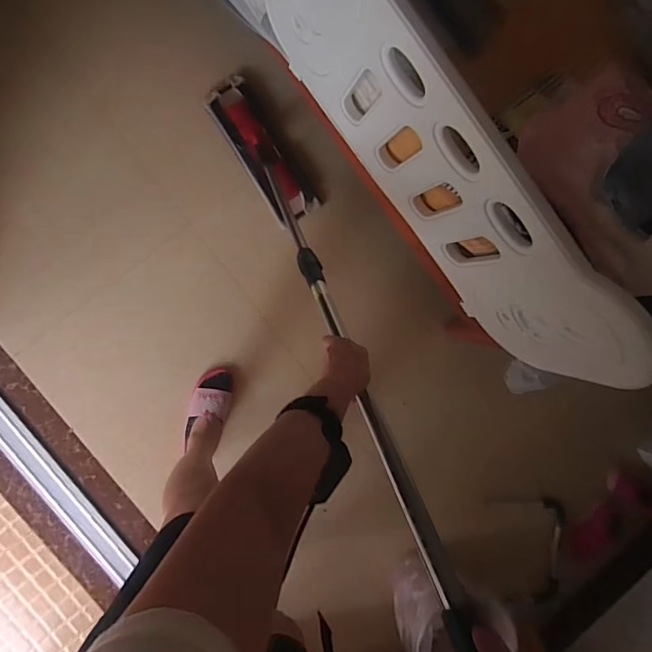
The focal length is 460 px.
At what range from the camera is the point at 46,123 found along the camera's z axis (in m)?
1.115

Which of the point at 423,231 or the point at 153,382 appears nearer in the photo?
the point at 423,231

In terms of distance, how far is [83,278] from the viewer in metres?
1.223

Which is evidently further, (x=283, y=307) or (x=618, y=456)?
(x=618, y=456)

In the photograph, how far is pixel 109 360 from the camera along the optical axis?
126.4 cm

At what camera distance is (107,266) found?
124.3cm

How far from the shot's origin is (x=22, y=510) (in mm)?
1188

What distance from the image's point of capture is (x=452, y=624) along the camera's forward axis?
0.456 metres

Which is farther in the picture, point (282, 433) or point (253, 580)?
point (282, 433)

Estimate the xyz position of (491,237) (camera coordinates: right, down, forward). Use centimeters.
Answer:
(26.2, -14.5, 76.9)

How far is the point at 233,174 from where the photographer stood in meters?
1.239

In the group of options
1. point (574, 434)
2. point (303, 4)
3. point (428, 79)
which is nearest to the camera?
point (428, 79)

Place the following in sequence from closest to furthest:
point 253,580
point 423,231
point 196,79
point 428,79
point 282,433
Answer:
point 253,580, point 282,433, point 428,79, point 423,231, point 196,79

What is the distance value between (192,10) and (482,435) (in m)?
1.523

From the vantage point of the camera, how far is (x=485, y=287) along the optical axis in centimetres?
90.5

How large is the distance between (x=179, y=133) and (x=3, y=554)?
1.233m

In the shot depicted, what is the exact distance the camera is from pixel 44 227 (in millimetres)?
1163

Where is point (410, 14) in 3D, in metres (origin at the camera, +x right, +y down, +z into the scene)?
(0.108, -0.403, 0.582)

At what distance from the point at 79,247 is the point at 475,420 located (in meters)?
1.271

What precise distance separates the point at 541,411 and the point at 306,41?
1.286 meters

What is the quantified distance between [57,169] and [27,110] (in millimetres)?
168

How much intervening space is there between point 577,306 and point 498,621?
36.33 inches

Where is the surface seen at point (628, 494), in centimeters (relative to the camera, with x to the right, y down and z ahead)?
(94.4, 52.3, 163.0)
